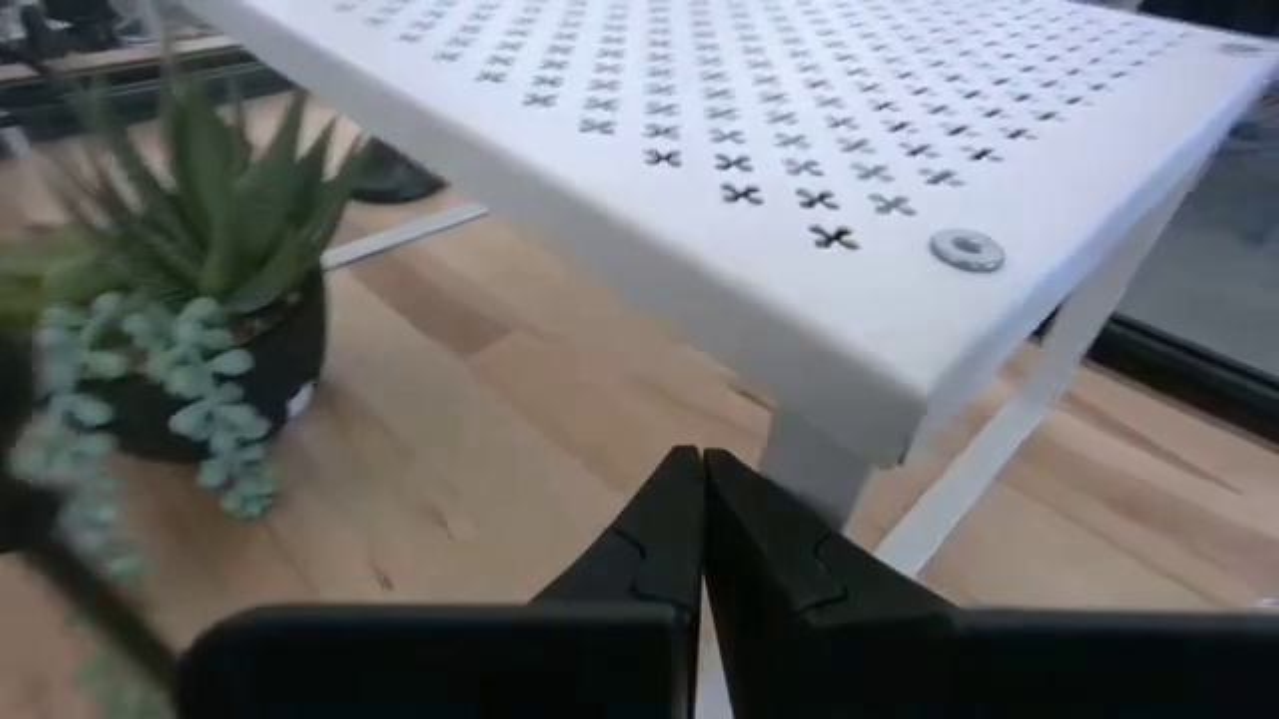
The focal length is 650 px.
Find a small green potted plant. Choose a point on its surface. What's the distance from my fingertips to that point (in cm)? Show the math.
Where the fingertips would meet: at (704, 475), depth ≈ 10.9 cm
Small green potted plant: at (166, 296), depth ≈ 19.5 cm
Forward = object depth − fingertip depth = 19.5 − 10.9 = 8.6 cm
Right of the fingertips ≈ -15.4 cm
Down from the fingertips ≈ -3.9 cm
Distance = √(forward² + right² + down²) = √(8.6² + (-15.4)² + (-3.9)²) = 18.1 cm
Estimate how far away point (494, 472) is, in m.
0.247
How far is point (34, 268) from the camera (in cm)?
20.0
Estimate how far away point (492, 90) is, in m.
0.117
